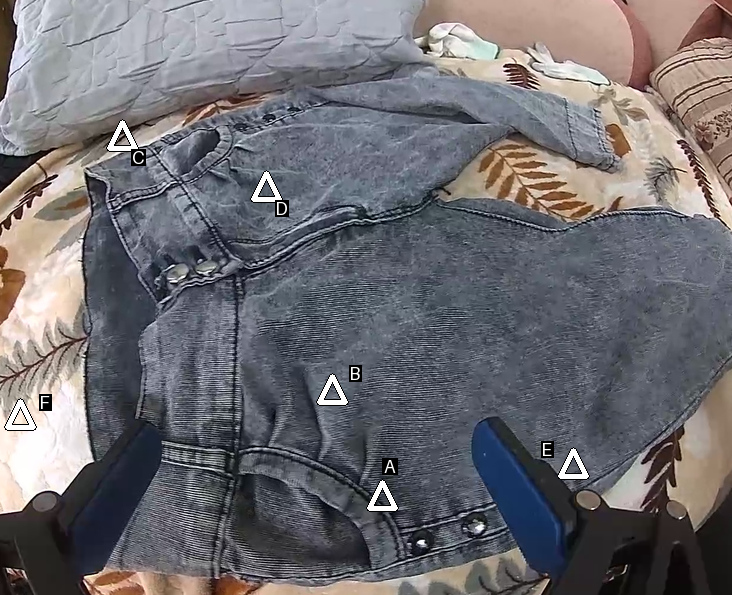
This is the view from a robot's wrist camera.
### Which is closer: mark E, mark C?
mark E

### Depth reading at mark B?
around 18 cm

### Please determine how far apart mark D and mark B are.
around 18 cm

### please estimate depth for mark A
around 16 cm

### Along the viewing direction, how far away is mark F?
around 17 cm

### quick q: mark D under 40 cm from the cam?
yep

